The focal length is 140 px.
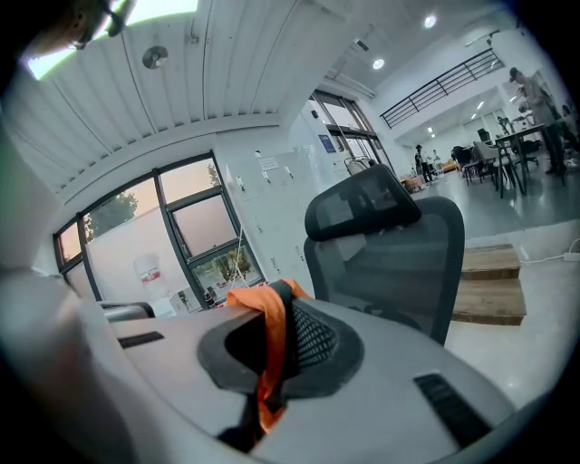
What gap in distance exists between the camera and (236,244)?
1.943 metres

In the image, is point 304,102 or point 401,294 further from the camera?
point 304,102

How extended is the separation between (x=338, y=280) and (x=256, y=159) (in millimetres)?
1479

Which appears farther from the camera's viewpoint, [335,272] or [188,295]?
[188,295]

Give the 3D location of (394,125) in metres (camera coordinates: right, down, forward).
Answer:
(4.112, -4.047, 3.791)

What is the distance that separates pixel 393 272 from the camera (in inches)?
13.03

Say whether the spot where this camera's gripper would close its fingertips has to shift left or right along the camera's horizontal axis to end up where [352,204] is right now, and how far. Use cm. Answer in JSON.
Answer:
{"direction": "right", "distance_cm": 19.4}

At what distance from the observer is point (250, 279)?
2.054m

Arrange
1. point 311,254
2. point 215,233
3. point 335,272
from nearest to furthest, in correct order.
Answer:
point 335,272 → point 311,254 → point 215,233

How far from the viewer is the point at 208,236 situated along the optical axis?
1.891 metres

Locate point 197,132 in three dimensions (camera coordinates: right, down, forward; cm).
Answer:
(-130.3, -137.1, 149.6)

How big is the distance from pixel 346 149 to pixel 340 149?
21.8 centimetres

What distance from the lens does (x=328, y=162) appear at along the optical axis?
2.457 m

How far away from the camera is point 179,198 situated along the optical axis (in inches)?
67.04

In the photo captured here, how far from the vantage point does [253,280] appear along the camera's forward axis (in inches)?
81.35

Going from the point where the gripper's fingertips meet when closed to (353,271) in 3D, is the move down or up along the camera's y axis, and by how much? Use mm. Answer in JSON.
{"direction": "down", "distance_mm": 91}

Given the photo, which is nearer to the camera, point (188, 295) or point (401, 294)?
point (401, 294)

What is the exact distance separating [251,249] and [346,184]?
6.237 feet

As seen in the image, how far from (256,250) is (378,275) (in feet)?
4.616

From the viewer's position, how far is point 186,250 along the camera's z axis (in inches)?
66.92

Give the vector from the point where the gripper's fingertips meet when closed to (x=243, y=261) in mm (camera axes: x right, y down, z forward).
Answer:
(-694, 441, 1919)

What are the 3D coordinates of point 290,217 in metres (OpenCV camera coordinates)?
(0.015, -0.135, 1.507)

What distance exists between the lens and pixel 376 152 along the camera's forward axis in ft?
12.717

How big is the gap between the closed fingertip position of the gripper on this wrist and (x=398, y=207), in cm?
33.3

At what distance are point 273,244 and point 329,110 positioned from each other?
4427mm

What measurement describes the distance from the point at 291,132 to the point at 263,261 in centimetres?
229.4

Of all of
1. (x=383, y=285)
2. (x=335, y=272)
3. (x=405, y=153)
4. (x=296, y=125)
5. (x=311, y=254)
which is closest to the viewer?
(x=383, y=285)
